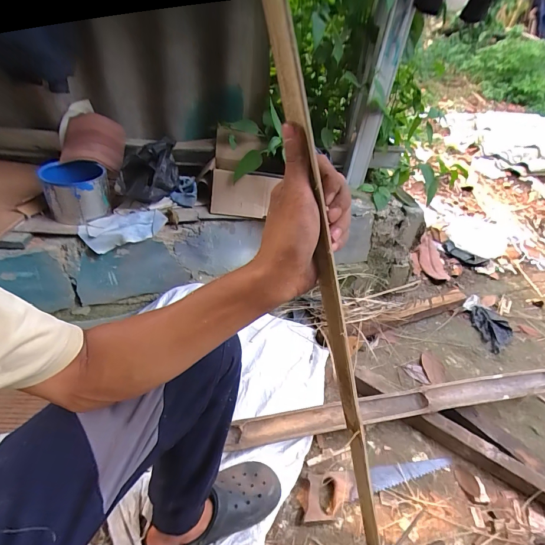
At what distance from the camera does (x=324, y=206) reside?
0.273 m

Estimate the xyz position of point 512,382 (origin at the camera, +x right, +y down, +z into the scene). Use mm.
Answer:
(687, 315, 950)

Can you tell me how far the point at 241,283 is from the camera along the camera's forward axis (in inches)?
11.37

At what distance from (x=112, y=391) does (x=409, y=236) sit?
3.832 feet

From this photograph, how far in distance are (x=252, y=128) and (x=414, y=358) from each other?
3.065 feet

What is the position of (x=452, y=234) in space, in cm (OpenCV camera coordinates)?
(94.0, -19.9, 173.7)

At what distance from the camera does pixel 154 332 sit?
1.066 feet

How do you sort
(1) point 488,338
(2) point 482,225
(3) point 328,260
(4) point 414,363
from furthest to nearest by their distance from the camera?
1. (2) point 482,225
2. (1) point 488,338
3. (4) point 414,363
4. (3) point 328,260

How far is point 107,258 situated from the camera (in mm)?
891

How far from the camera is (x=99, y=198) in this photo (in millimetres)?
890

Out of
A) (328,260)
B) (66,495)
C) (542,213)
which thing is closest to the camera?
(328,260)

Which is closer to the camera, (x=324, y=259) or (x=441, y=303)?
(x=324, y=259)

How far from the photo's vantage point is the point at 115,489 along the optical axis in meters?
0.371

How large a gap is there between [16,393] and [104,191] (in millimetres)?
561

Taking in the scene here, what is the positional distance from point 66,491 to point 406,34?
1355 millimetres

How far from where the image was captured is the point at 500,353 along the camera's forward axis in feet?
3.887

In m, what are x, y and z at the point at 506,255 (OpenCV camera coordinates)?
(1.154, -0.086, 1.637)

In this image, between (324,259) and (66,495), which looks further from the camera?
(66,495)

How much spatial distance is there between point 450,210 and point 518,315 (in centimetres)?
75.3

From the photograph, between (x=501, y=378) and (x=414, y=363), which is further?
(x=414, y=363)

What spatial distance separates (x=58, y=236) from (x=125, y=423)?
2.151 ft

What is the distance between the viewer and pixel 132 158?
0.889m

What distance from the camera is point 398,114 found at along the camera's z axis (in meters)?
1.189
